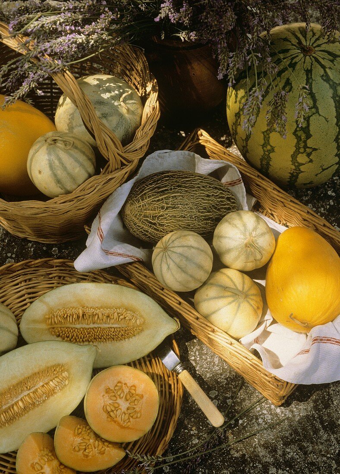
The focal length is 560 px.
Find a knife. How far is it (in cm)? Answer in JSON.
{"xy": [189, 383], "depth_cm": 103.1}
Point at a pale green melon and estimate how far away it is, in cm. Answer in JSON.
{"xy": [105, 108], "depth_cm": 104.7}
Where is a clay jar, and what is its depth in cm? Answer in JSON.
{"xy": [184, 79], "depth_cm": 110.8}
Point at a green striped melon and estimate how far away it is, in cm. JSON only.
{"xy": [175, 204], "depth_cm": 103.1}
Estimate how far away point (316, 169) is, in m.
1.072
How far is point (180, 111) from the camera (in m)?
1.206
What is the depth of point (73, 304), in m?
1.039
